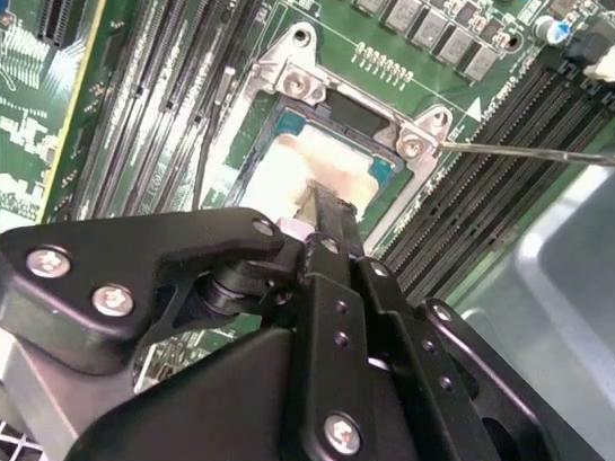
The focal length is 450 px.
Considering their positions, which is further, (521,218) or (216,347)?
(216,347)

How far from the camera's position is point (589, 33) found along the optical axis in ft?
0.46

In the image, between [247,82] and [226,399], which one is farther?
[247,82]

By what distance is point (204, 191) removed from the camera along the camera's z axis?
170 mm

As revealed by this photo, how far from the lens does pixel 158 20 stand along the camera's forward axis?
0.453 ft

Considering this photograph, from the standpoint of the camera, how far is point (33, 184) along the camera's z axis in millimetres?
166

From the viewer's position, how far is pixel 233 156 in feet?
0.54

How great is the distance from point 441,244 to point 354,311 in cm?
10.7

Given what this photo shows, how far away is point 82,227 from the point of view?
77 mm

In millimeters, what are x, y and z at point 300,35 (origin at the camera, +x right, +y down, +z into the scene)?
(-2, -63, 145)

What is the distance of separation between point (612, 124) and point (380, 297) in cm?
12.0

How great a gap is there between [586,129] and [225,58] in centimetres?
13.1

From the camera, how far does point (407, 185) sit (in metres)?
0.17

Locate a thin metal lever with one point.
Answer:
(546,150)

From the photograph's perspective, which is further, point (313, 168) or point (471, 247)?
point (471, 247)

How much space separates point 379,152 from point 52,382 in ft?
0.42

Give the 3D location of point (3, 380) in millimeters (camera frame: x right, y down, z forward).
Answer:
(-48, 24, 68)

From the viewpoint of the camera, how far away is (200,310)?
0.10 m
